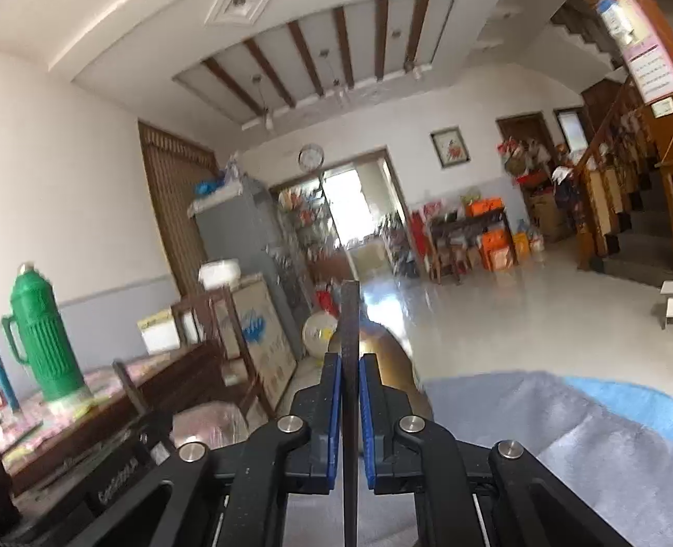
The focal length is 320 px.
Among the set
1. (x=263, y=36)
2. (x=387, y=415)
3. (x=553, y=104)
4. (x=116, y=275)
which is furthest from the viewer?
(x=553, y=104)

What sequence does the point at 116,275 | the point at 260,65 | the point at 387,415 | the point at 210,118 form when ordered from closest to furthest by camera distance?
the point at 387,415, the point at 116,275, the point at 260,65, the point at 210,118

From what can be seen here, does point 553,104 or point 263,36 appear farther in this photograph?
point 553,104

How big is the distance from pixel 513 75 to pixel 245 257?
16.248ft

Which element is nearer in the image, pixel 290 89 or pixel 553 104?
pixel 290 89

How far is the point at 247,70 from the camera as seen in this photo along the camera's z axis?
2.556m

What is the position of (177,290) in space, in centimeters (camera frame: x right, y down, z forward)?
(-127.8, 13.5, 234.9)

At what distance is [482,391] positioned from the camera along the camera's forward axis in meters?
0.519

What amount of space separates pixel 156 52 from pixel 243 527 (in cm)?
265.9

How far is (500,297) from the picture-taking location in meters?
2.711

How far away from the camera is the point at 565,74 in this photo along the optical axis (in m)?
3.480

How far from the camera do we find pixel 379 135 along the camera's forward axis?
430.3cm

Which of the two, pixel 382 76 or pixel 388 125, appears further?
pixel 388 125

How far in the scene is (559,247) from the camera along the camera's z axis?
3592 mm

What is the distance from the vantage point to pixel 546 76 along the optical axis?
3.785 m

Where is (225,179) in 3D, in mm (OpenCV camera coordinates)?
(-1074, -903, 2854)

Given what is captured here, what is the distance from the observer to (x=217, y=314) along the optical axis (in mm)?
1554

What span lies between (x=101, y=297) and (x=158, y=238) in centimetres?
87.1

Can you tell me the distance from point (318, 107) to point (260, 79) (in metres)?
1.195

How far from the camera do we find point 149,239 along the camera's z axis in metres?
2.155

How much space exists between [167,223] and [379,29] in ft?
8.760

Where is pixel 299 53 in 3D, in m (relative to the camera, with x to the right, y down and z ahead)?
(-0.373, -2.121, 2.535)

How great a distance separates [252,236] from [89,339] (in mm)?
1741
